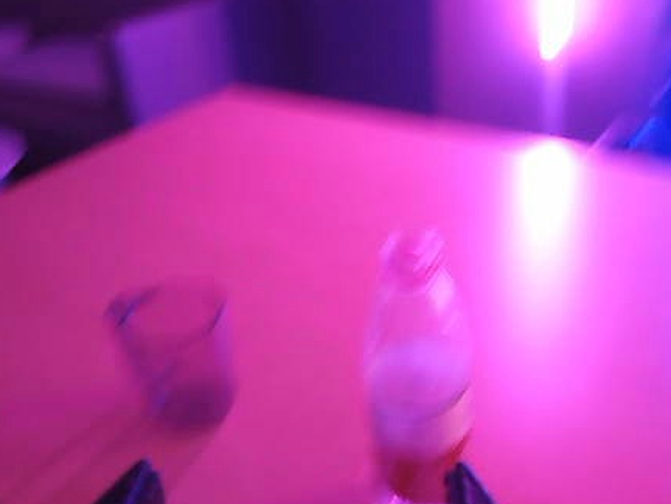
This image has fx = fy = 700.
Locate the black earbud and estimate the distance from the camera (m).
I'd need a view that shows the black earbud, and this one doesn't.

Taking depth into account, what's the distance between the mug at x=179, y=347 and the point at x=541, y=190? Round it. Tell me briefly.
Somewhere around 0.58 m.

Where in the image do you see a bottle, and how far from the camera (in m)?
x=413, y=374, 0.41 m

